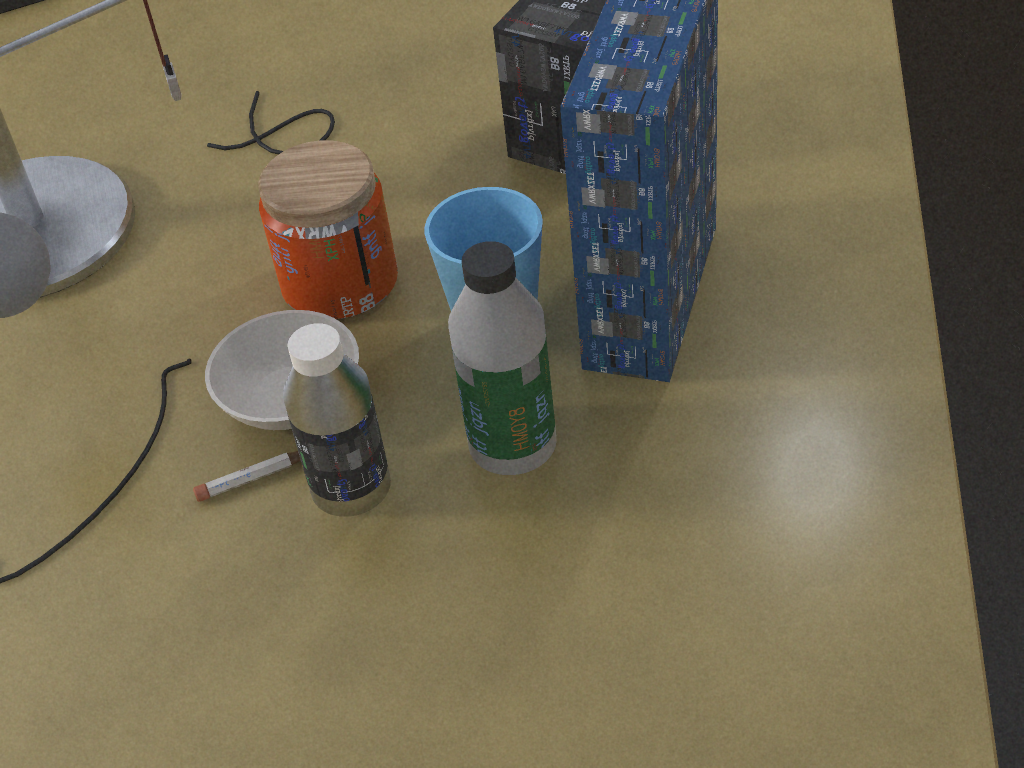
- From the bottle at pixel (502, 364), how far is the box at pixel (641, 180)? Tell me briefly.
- approx 13.3 cm
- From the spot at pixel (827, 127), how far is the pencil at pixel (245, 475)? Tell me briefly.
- approx 52.2 cm
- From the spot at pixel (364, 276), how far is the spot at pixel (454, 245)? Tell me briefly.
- approx 6.8 cm
